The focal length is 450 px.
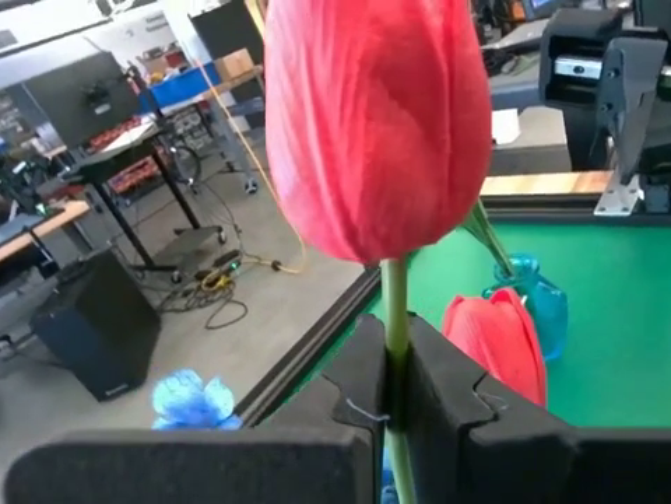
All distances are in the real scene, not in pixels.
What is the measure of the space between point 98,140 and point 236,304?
163.3cm

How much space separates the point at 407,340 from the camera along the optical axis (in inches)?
3.53

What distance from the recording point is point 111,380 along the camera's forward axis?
2.304 metres

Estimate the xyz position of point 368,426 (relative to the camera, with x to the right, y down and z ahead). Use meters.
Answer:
(0.004, 0.023, 0.059)

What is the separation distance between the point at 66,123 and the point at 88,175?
36.6 cm

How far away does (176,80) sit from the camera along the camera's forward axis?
387.4cm

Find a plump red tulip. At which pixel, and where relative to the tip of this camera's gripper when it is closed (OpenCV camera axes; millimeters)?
(378, 119), offset (-6, -42, -34)

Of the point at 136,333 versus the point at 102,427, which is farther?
the point at 136,333

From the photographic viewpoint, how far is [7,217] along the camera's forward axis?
9.565 feet

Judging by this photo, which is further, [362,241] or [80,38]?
[80,38]

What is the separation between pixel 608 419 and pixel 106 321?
234.9 cm

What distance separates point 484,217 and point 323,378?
409 millimetres

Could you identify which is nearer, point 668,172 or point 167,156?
point 668,172

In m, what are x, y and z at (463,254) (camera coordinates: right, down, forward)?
(0.214, 0.004, 0.751)

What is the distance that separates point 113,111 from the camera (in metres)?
3.131

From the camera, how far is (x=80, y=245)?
9.595ft

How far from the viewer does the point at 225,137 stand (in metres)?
5.005

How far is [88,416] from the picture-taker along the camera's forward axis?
7.528 ft
